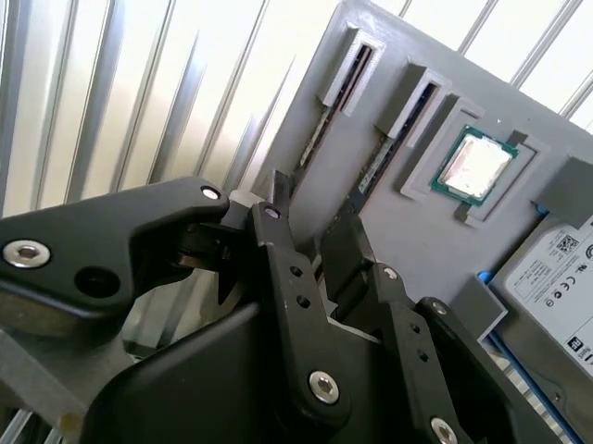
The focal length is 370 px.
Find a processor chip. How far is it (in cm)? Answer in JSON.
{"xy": [476, 161], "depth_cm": 19.8}
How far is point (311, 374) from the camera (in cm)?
6.3
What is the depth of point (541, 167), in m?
0.215
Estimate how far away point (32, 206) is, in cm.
21.1
